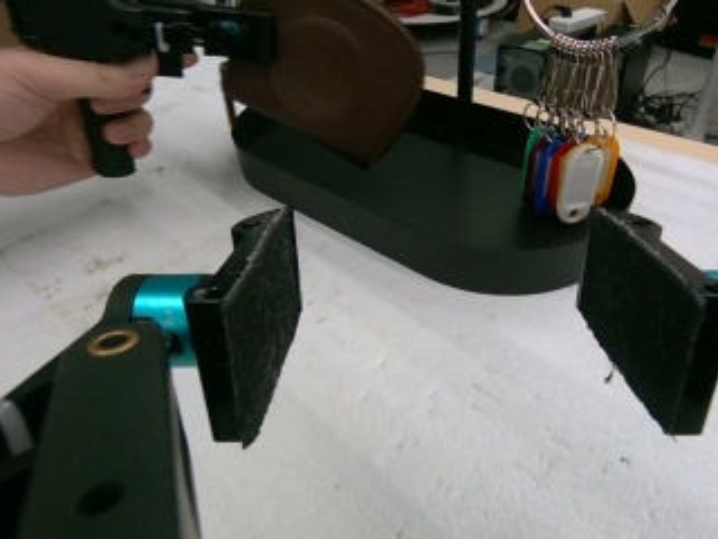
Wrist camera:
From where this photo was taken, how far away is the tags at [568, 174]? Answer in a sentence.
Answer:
It's roughly 26.0 cm from the lens.
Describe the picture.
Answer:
A robot gripper faces a black tray on a white table, with colorful tags hanging from a metal ring and a hand holding a device near a flat brown item.
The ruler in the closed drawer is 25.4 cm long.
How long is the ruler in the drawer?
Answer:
The ruler in the drawer is 25.4 cm long.
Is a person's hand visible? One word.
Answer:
Yes
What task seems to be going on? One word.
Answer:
Grasping
